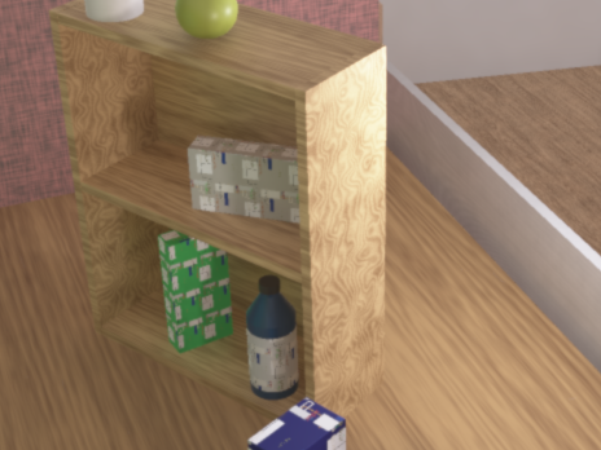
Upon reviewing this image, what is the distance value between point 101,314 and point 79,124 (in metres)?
0.32

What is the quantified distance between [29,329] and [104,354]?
0.14m

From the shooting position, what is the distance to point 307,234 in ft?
4.97

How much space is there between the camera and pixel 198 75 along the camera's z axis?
175.7 cm

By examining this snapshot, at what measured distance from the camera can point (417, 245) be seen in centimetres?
210.5

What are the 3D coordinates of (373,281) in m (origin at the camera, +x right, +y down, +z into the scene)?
(0.100, 0.077, 1.676)

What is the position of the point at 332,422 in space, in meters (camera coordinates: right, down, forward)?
(0.038, 0.234, 1.460)

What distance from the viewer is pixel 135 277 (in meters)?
1.94

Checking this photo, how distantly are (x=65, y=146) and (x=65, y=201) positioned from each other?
102 millimetres

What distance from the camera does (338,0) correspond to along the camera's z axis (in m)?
2.29

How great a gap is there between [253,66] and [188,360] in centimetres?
53.8

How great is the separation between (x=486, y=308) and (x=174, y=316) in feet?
1.63

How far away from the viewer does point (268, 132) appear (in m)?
1.72

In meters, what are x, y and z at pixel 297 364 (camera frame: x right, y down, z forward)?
(-0.004, 0.197, 1.743)

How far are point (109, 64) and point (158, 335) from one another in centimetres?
42.3

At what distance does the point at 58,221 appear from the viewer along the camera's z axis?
2.21 m

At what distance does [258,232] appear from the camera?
5.385ft

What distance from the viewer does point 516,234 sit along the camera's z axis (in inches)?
78.88
